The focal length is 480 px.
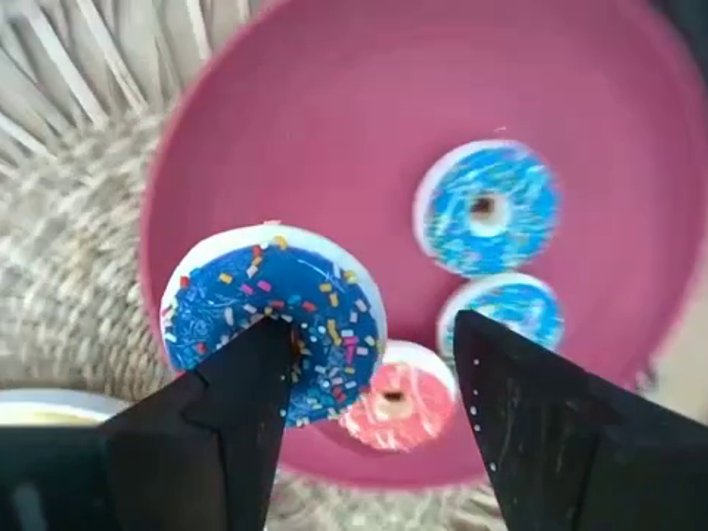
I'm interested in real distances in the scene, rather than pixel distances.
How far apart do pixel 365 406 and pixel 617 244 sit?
112 millimetres

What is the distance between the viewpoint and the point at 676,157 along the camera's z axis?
0.550ft

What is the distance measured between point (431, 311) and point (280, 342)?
0.352 ft

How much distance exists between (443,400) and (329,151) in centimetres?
10.5

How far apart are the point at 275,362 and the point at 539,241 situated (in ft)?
0.387

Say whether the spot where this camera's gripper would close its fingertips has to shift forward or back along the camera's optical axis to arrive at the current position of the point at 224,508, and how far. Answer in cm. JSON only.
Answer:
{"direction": "back", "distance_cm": 4.5}

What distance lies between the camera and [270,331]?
0.302 feet

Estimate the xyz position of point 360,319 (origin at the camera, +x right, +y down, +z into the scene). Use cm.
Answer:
(0.1, 1.1, 9.5)

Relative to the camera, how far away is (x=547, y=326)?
0.185 m

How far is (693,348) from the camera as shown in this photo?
0.234m

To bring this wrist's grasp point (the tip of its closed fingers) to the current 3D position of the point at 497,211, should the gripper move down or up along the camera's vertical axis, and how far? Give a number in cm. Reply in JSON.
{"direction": "up", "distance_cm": 3.7}

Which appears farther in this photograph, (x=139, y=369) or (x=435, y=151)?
(x=139, y=369)

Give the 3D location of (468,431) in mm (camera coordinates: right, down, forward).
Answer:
(47, 69, 199)

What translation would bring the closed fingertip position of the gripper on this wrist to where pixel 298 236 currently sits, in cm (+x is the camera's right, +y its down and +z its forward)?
(-1.5, -2.4, -2.0)

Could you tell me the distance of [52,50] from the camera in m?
0.148

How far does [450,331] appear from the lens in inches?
7.23

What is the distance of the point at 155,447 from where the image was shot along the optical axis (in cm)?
4.3

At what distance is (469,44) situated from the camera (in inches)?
5.98

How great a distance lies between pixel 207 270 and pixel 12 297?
0.433 feet

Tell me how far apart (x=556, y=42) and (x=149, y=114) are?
0.135 meters

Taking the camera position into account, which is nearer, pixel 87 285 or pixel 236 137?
pixel 236 137

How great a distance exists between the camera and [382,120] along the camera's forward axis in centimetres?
16.1

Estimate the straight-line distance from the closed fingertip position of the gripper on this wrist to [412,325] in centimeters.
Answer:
8.4

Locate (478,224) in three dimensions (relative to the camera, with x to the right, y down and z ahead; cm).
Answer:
(4.3, -1.4, 16.7)
